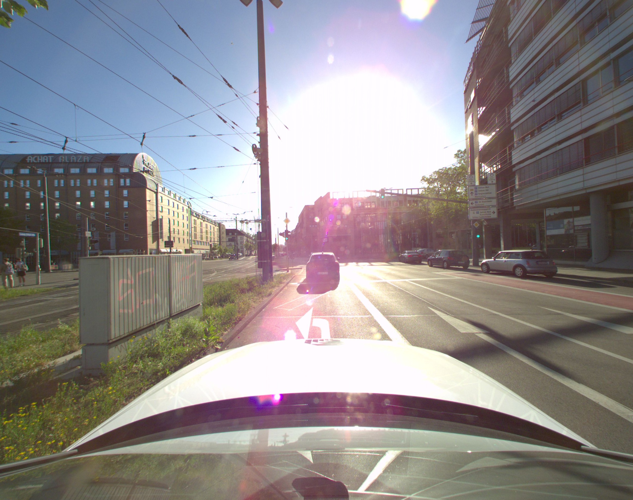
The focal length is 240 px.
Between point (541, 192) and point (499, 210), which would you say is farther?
point (499, 210)

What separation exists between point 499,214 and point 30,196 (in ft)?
312

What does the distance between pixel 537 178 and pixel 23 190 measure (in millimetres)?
97891

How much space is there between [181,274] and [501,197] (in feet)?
90.4

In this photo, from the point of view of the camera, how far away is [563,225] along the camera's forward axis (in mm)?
17043

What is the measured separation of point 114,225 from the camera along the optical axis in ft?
194

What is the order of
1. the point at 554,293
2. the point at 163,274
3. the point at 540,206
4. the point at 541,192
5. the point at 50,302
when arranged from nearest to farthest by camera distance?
1. the point at 163,274
2. the point at 554,293
3. the point at 50,302
4. the point at 541,192
5. the point at 540,206

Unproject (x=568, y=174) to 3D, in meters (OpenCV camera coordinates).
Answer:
(14.72, -4.35, 14.06)

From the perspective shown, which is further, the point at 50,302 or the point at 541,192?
the point at 541,192

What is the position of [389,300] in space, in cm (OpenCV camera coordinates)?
(203, 151, 699)

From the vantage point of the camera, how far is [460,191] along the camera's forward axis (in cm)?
4095

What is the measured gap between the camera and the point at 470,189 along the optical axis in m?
20.3

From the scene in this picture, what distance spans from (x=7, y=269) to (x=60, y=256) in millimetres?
63295

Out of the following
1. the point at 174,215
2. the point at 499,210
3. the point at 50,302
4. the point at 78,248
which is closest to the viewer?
the point at 50,302

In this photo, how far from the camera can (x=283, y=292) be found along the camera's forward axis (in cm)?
881

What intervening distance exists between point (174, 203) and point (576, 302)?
3518 inches

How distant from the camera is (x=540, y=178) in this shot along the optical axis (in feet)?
53.2

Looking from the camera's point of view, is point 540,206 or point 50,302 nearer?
point 50,302

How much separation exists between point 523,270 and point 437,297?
25.8 feet

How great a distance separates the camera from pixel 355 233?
7475 centimetres

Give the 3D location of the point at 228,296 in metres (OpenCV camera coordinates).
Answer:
(-3.02, 1.54, 7.71)

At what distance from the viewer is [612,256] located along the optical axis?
1272cm

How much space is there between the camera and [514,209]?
21.2 m
